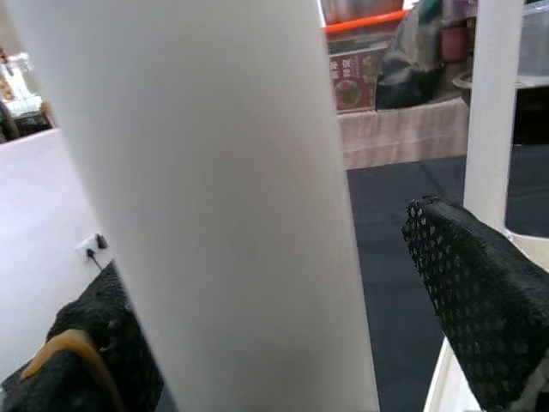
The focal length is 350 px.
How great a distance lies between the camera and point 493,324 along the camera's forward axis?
0.202ft

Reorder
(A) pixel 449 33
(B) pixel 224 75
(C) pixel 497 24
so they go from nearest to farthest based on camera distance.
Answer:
(B) pixel 224 75 → (C) pixel 497 24 → (A) pixel 449 33

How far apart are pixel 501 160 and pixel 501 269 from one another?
259 mm

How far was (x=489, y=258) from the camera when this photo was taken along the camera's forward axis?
0.07 metres

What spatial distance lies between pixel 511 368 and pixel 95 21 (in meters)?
0.09

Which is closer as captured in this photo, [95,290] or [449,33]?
[95,290]

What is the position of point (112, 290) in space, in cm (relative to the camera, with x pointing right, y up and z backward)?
(-3.2, -1.7, -6.6)

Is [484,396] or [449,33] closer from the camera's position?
[484,396]

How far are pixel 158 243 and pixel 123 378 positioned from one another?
0.084 ft

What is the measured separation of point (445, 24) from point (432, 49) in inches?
2.65

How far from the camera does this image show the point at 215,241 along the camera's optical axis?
0.191 ft

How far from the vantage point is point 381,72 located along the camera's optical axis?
1030 mm

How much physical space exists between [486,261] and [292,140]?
0.142ft

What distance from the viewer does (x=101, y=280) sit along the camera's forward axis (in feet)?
0.23

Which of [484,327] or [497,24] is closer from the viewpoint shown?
[484,327]

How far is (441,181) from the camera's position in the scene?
538mm

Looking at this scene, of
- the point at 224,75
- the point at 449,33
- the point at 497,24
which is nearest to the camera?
the point at 224,75

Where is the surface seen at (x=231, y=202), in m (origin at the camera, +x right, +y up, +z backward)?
(-0.007, 0.000, -0.056)

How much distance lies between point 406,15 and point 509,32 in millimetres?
849

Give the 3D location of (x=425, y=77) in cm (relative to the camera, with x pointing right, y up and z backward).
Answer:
(43.1, 35.8, -101.2)

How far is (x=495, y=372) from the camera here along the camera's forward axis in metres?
0.06

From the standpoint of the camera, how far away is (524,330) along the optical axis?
0.06 metres

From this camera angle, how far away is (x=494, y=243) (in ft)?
0.23
